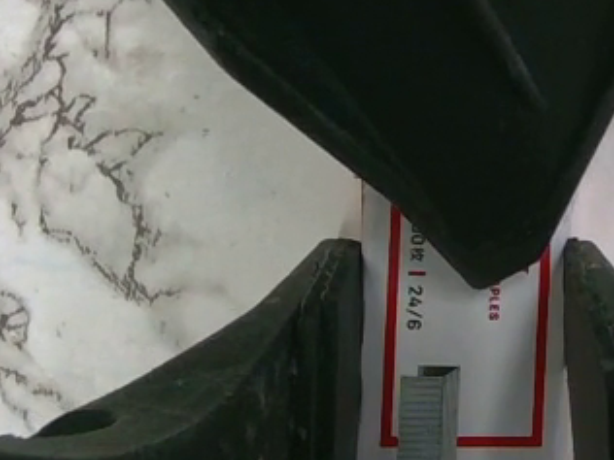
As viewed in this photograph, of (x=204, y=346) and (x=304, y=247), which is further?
(x=304, y=247)

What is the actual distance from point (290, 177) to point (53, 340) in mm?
50

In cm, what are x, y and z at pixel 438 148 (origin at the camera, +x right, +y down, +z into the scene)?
(1.6, -1.0, 10.2)

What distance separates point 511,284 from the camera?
0.460 ft

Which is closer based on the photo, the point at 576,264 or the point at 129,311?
the point at 576,264

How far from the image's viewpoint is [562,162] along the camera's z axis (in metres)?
0.108

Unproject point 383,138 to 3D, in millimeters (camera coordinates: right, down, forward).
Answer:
(9, -11, 99)

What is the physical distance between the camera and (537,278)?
0.140 m

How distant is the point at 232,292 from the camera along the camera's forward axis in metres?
0.160

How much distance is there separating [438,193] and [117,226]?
0.073m

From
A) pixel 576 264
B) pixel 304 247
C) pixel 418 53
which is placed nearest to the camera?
pixel 418 53

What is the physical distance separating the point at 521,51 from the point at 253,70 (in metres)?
0.031

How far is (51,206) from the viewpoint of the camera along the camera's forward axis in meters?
0.162

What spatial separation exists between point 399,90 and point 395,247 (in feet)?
0.166

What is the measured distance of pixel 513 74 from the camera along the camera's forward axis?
0.310 feet

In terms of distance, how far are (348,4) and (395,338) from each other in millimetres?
71

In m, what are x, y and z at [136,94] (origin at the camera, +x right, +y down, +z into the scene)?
(-0.030, -0.025, 0.160)

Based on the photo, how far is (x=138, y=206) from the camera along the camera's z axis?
16.1cm

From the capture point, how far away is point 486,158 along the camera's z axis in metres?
0.105

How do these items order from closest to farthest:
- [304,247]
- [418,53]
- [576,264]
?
1. [418,53]
2. [576,264]
3. [304,247]

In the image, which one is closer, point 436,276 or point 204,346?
point 204,346

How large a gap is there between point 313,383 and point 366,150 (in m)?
0.029

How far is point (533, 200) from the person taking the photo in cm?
11.4
